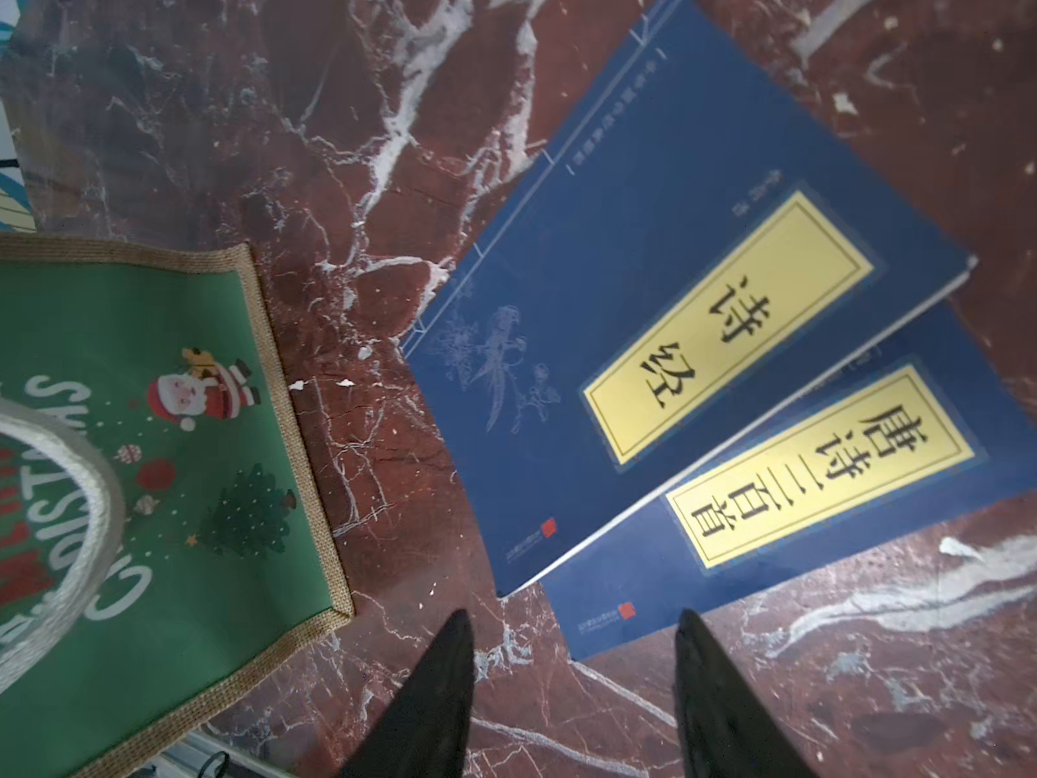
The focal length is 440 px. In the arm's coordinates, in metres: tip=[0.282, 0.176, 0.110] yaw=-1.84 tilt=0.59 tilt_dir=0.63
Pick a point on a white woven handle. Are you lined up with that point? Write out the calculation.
White woven handle: pixel (56, 436)
Where the gripper would land: (677, 495)
Offset right in the image ~ -0.226 m
Offset up in the image ~ 0.020 m
Image right, in the arm's axes = (cos(yaw), sin(yaw)) = (cos(-1.84), sin(-1.84)) = (-0.266, -0.964)
Image up, in the arm's axes = (-sin(yaw), cos(yaw)) = (0.964, -0.266)
Move = offset right * image right + offset up * image up = -0.226 * (-0.266, -0.964) + 0.020 * (0.964, -0.266) = (0.079, 0.213) m
Target = tip + move = (0.282, 0.176) + (0.079, 0.213) = (0.361, 0.389) m
Distance to move = sqrt(0.079**2 + 0.213**2) = 0.227 m
Lined up (within 0.02 m)? 0.227 >= 0.02, so no
